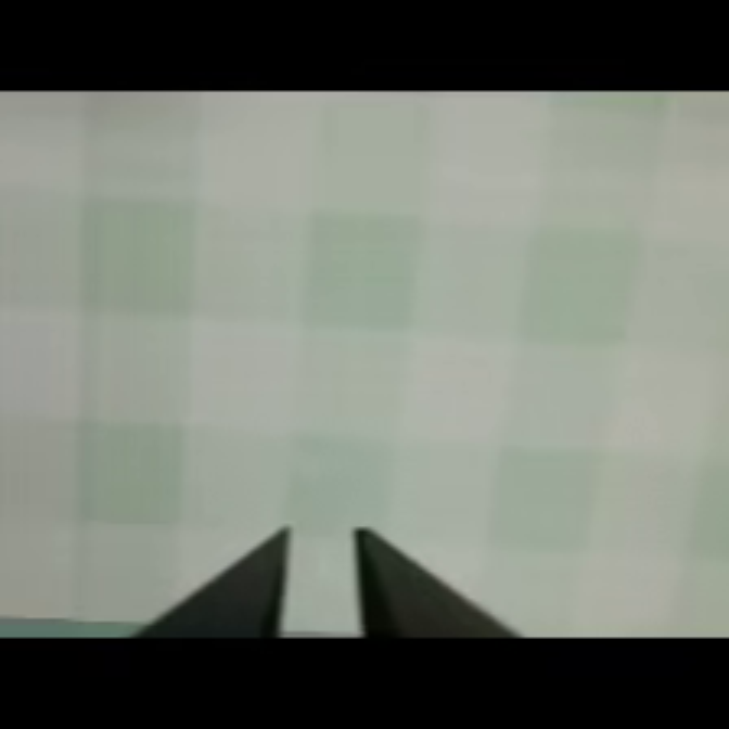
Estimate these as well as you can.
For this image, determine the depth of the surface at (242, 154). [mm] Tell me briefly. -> Its depth is about 271 mm.
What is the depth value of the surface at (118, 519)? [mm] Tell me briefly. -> 296 mm, roughly.
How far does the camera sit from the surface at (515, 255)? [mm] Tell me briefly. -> Somewhere near 283 mm.
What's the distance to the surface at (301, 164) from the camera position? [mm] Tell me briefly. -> Roughly 272 mm from the viewpoint.
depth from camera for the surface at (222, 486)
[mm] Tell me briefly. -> Somewhere near 296 mm.
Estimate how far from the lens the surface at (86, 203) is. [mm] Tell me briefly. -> 272 mm.
